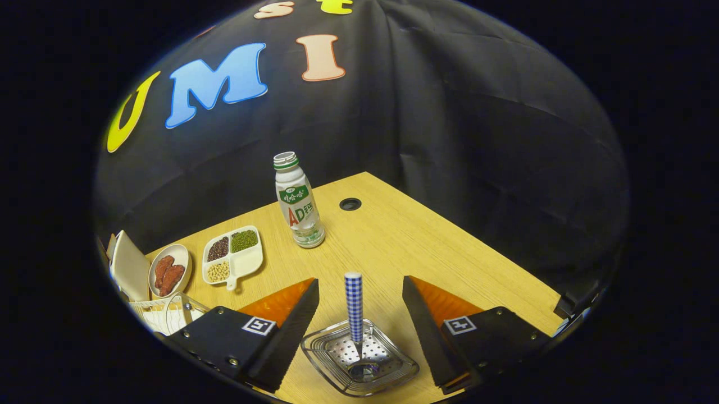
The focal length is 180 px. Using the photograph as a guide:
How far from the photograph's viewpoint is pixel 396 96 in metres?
0.63

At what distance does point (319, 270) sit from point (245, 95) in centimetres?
60.7

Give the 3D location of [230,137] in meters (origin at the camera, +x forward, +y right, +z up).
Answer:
(0.407, -0.407, 0.252)

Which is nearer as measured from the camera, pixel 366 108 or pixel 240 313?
pixel 240 313

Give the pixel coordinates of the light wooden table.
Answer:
(394, 246)

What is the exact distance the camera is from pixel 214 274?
24.7 cm

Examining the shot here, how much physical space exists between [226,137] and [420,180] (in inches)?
30.09

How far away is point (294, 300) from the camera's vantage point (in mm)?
101

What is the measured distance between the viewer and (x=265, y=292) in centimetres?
24.8

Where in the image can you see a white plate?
(130, 266)

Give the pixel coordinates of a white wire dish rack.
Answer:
(169, 314)

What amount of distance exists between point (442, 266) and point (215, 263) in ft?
1.44

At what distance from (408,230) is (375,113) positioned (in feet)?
1.95

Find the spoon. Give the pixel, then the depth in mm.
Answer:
(354,308), 107 mm

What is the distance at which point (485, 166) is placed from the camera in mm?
545

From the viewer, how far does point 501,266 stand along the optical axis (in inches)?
10.03

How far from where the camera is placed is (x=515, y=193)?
496mm

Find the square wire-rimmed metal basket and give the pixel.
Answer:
(384, 354)

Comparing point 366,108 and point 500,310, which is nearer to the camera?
point 500,310

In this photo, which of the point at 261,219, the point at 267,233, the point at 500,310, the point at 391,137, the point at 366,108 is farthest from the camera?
the point at 391,137

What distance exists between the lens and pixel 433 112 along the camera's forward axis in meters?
0.58

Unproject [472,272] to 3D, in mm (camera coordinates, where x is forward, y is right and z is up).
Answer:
(260, 185, -124)

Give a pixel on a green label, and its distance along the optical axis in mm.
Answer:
(297, 202), 273 mm
